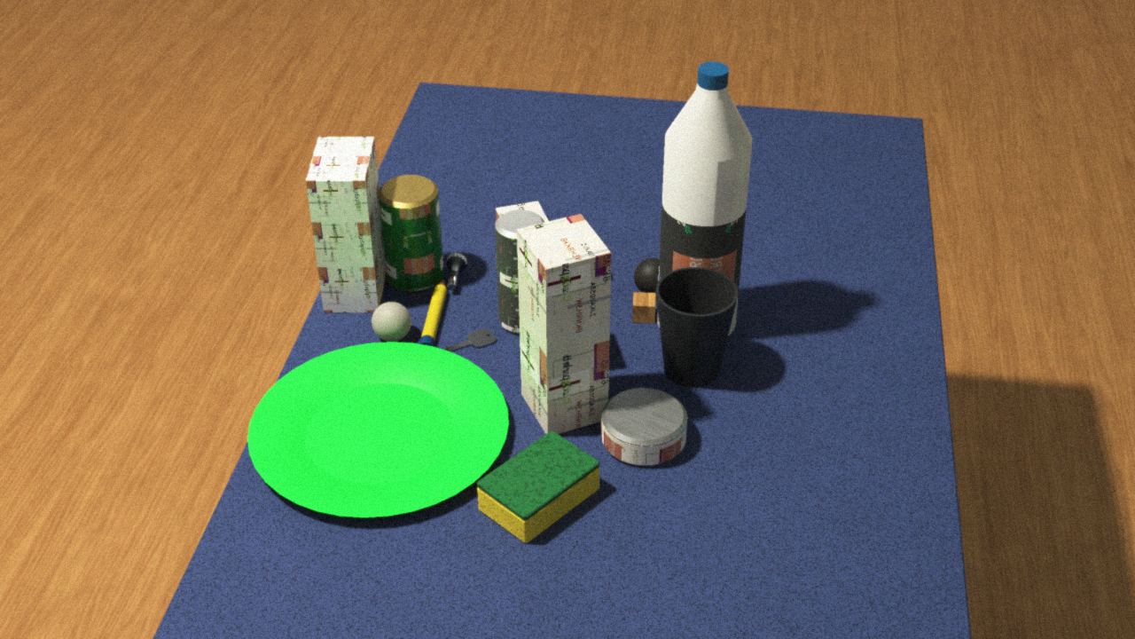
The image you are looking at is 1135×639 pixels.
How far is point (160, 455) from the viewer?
7.681ft

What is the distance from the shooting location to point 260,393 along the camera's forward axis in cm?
246.4

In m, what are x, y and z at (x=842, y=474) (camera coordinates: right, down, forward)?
(0.269, 0.151, 1.382)

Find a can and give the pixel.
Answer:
(644,427)

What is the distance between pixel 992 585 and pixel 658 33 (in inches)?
73.10

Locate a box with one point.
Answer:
[347, 224]

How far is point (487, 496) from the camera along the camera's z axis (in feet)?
4.329

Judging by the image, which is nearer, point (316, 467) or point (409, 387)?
point (316, 467)

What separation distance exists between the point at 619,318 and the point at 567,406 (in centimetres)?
19.9

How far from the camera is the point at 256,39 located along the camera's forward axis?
3.522 metres

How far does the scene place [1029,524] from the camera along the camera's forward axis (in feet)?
7.271

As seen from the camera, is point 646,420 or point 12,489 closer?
point 646,420

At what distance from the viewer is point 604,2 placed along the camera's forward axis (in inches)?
145.12

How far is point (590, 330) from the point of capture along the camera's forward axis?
1363 millimetres

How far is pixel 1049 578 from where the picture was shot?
83.79 inches

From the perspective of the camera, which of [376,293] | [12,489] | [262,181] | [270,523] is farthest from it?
[262,181]

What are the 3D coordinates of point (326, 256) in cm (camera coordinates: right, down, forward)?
(-26.2, -6.8, 153.8)

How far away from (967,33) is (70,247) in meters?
2.196

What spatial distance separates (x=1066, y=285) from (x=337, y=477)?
5.889 feet
